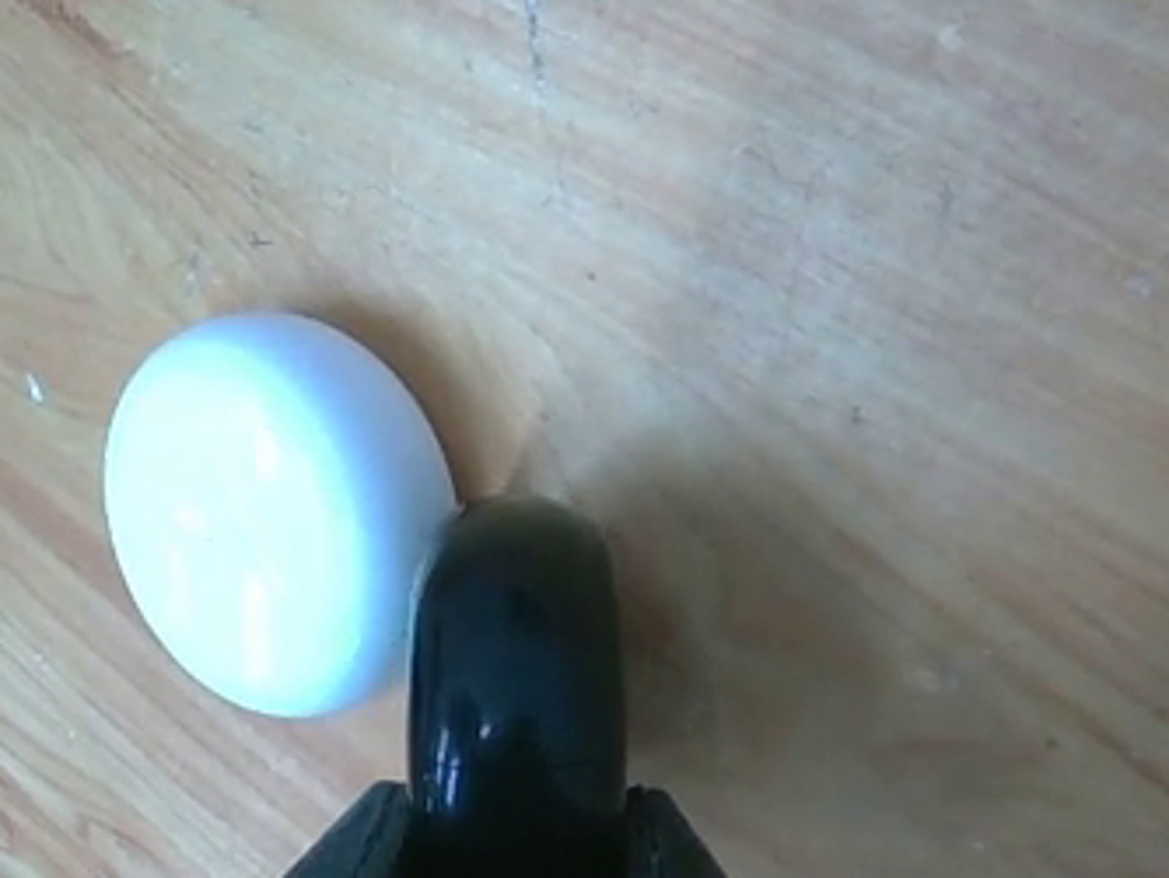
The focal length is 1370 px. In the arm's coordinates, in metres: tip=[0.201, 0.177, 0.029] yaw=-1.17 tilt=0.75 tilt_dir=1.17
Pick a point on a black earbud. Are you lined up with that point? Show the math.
Black earbud: at (516, 627)
Going straight down, the gripper lands at: (613, 761)
Gap right in the image ≈ 0.009 m (measured parallel to the ground, though from here the point appears left of the landing spot)
Gap up in the image ≈ 0.030 m
Image right, in the arm's axes = (cos(yaw), sin(yaw)) = (cos(-1.17), sin(-1.17)) = (0.390, -0.921)
Image up, in the arm's axes = (-sin(yaw), cos(yaw)) = (0.921, 0.390)
Move = gap right * image right + gap up * image up = 0.009 * (0.390, -0.921) + 0.030 * (0.921, 0.390) = (0.031, 0.003) m
Target = tip + move = (0.201, 0.177) + (0.031, 0.003) = (0.232, 0.180) m
Length of the move = sqrt(0.031^2 + 0.003^2) = 0.031 m
Lined up (within 0.02 m)? 0.031 >= 0.02, so no
